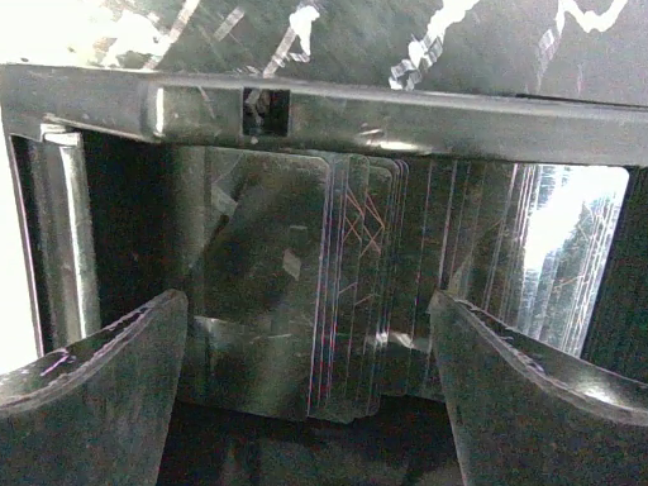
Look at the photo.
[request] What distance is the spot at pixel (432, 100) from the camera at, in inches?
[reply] 3.4 in
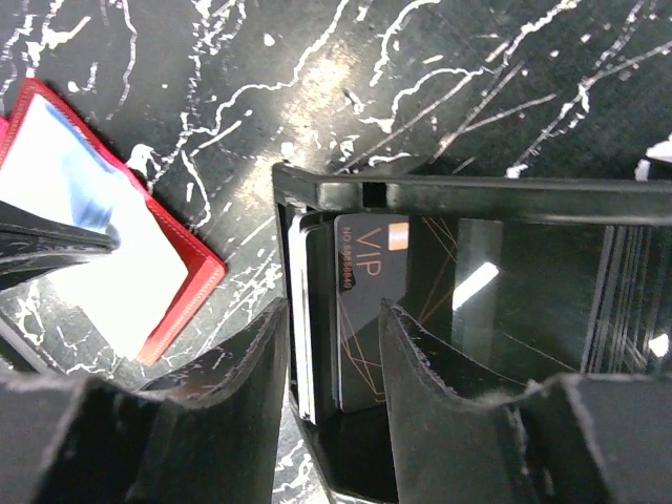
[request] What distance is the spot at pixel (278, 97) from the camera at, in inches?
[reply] 7.5 in
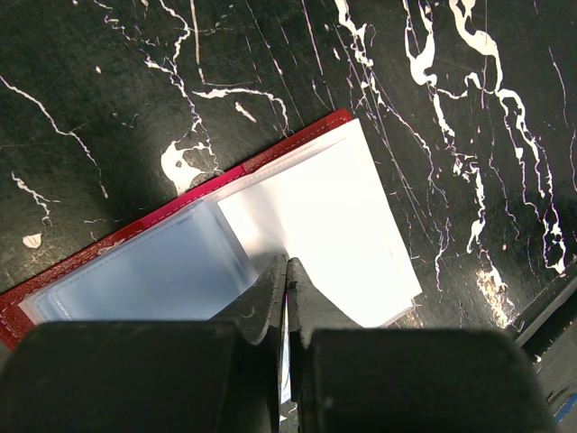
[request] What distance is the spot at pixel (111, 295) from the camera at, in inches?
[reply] 5.1 in
